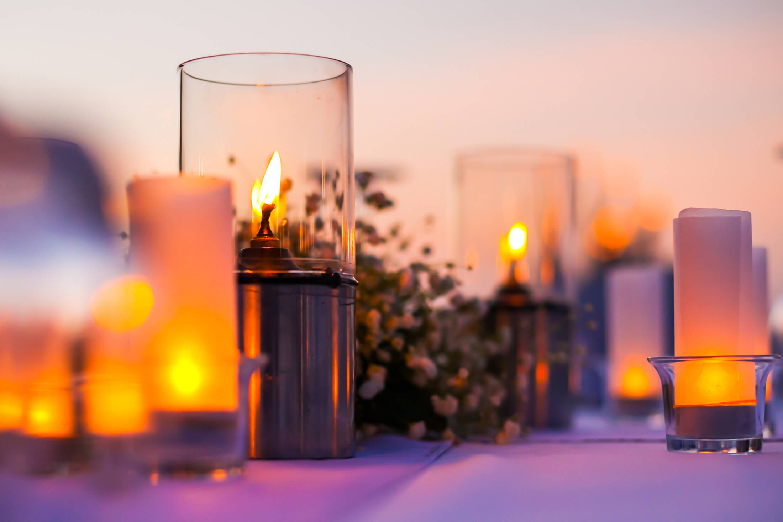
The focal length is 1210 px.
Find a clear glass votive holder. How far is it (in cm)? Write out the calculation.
Location: (713, 402)
Opposite edges: (663, 402), (763, 401)
Span in the image = √((763 - 663)² + (402 - 401)²) = 100 px
Physical span ≈ 5.6 cm
Depth = focal length × physical span / span in the image = 1210 × 5.6 / 100 = 67.8 cm
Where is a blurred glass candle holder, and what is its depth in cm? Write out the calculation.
Location: (189, 324)
Opposite edges: (177, 178), (198, 476)
Span in the image = √((198 - 177)² + (476 - 178)²) = 299 px
Physical span ≈ 14.6 cm
Depth = focal length × physical span / span in the image = 1210 × 14.6 / 299 = 59.1 cm
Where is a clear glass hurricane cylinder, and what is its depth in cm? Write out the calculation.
Location: (272, 135)
Opposite edges: (221, 56), (352, 273)
Span in the image = √((352 - 221)² + (273 - 56)²) = 253 px
Physical span ≈ 15.6 cm
Depth = focal length × physical span / span in the image = 1210 × 15.6 / 253 = 74.6 cm
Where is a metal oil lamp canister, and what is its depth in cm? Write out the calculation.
Location: (296, 350)
Opposite edges: (272, 159), (312, 458)
Span in the image = √((312 - 272)² + (458 - 159)²) = 302 px
Physical span ≈ 17.2 cm
Depth = focal length × physical span / span in the image = 1210 × 17.2 / 302 = 68.9 cm
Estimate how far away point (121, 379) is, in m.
0.562
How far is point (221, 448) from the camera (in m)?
0.587
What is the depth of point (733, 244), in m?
0.683
